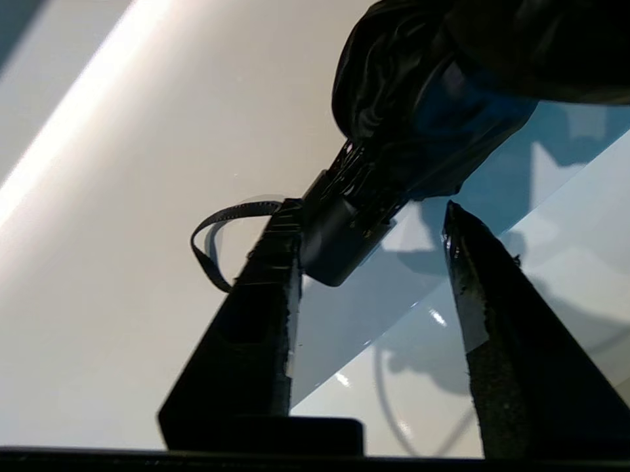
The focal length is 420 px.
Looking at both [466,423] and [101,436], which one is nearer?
[101,436]

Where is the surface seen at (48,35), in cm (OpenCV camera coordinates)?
(-14.9, -11.2, 24.2)

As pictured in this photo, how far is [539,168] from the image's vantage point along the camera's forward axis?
18.5 centimetres

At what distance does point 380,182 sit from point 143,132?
159mm

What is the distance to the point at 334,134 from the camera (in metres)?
0.208

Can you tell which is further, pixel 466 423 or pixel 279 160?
pixel 466 423

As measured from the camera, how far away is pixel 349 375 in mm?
365

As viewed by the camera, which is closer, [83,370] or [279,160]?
[279,160]

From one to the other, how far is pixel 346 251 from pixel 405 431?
27.5cm

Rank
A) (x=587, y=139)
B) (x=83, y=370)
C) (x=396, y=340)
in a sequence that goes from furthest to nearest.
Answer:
1. (x=396, y=340)
2. (x=83, y=370)
3. (x=587, y=139)

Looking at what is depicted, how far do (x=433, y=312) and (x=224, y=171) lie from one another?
200 millimetres

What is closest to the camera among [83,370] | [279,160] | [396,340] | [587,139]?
[587,139]

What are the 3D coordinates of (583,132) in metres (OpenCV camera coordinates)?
(0.117, -0.045, 0.177)

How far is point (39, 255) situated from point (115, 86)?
0.119 meters

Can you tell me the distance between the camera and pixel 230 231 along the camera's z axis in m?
0.233

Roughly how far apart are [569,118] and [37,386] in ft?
1.158

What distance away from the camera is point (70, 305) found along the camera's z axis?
272 mm

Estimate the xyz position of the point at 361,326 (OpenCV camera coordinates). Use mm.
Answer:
(25, 48, 225)

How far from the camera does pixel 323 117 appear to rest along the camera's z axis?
209 millimetres

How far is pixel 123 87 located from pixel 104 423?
0.694 ft

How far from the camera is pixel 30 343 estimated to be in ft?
0.938

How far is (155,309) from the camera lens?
25.5 cm

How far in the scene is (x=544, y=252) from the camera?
305mm
